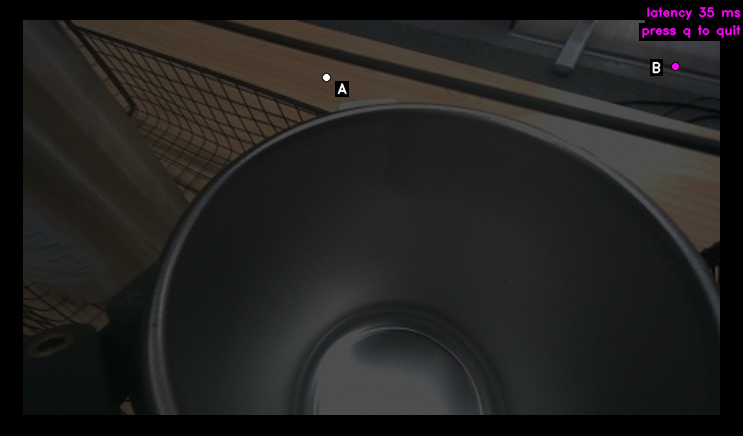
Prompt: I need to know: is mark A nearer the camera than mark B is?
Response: Yes.

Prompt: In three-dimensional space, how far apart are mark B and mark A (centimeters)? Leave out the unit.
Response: 168.4

